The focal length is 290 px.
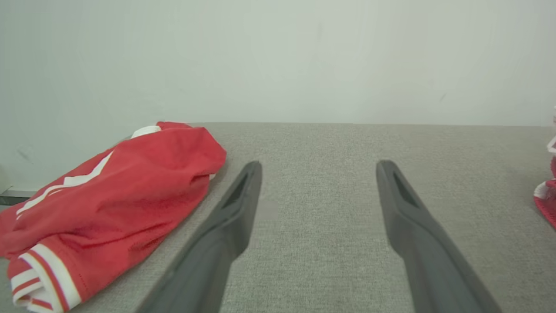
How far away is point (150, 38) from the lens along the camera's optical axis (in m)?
0.635

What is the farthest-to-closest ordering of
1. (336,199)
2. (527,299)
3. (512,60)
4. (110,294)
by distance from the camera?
(512,60) > (336,199) > (110,294) > (527,299)

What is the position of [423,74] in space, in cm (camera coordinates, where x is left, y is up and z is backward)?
(-30.9, 17.4, -57.4)

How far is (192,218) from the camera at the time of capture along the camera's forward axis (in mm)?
290

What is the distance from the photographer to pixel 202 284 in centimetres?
6.8

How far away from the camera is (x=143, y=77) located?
678 mm

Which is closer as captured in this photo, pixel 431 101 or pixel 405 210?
pixel 405 210

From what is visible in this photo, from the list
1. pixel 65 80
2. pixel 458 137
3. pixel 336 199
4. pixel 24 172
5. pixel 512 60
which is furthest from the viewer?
pixel 24 172

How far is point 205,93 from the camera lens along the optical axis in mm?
671

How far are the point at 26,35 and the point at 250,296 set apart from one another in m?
0.796

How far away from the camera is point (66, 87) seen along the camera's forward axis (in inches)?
28.39

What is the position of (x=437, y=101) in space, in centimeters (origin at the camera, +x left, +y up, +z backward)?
(-35.2, 12.3, -59.4)

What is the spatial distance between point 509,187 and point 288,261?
0.249m

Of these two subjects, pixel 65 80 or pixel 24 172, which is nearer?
pixel 65 80

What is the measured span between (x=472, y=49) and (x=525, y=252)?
1.589ft

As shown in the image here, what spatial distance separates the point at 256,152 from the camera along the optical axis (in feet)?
1.285

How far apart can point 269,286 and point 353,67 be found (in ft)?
1.641

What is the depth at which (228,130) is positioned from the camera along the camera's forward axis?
47.9 centimetres

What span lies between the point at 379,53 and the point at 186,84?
1.386 feet

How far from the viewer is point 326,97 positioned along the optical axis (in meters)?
0.631

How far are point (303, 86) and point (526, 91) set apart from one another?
487 mm

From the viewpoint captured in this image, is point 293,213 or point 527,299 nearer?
point 527,299

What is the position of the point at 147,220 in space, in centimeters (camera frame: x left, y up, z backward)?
(10.8, -5.4, -25.5)
